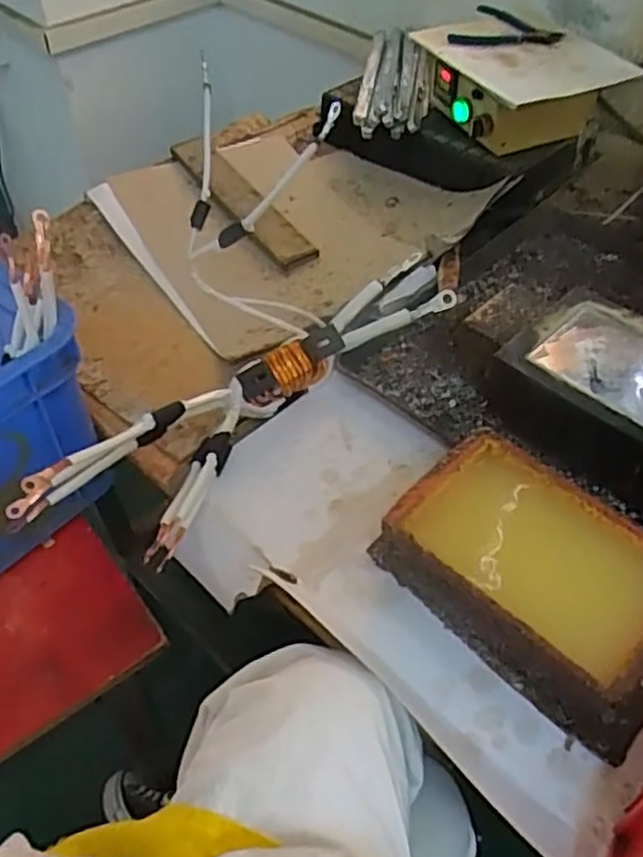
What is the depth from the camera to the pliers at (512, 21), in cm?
97.9
